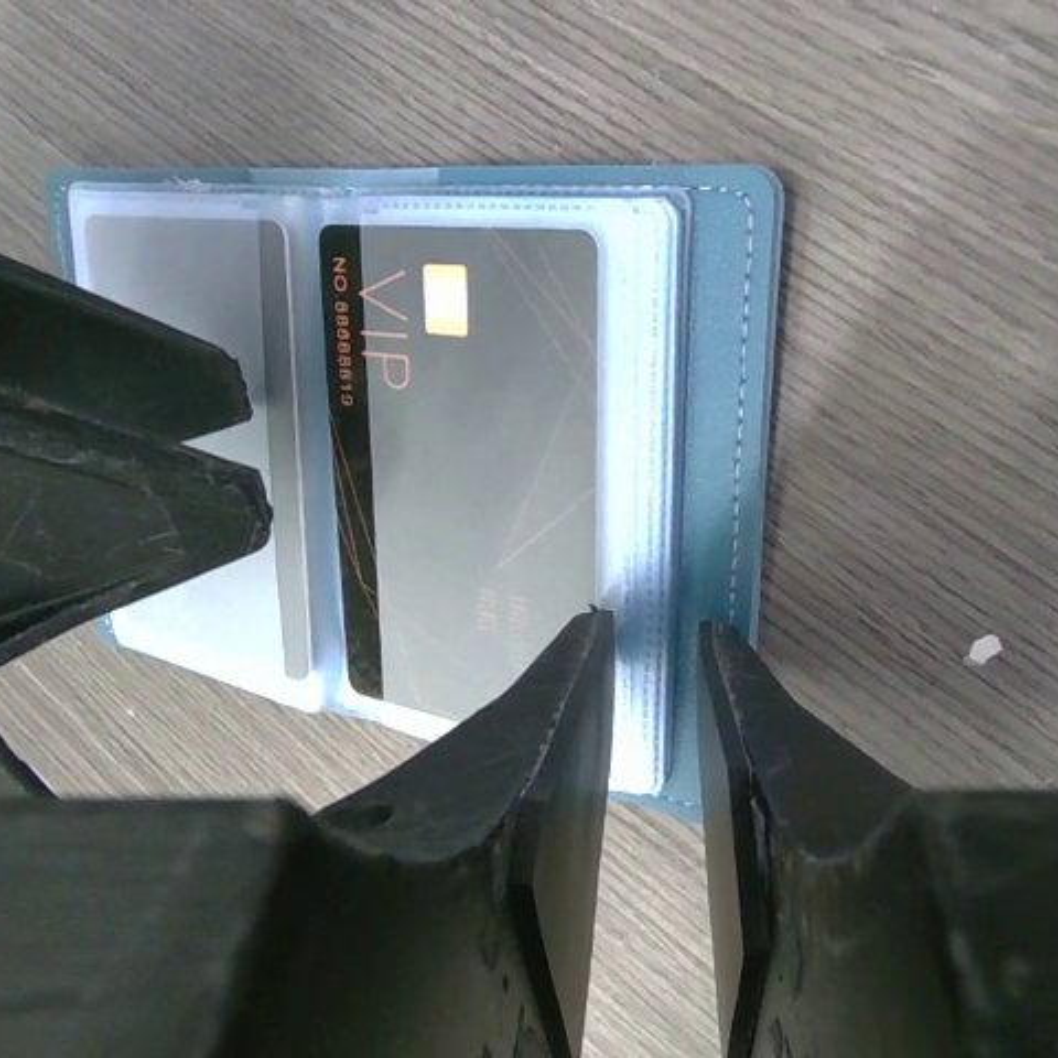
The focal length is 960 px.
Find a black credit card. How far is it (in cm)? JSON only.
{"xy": [457, 303], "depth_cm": 15.3}
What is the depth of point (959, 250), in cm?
12.7
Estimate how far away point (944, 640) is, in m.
0.14
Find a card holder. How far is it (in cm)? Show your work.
Location: (197, 243)
Edges: (416, 170), (420, 735)
Size in pixels = √((420 − 416)² + (735 − 170)²) = 565 px
Actual size ≈ 10.0 cm
Depth = focal length × actual size ÷ size in pixels = 960 × 10.0 ÷ 565 = 17.0 cm
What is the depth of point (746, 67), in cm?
13.4
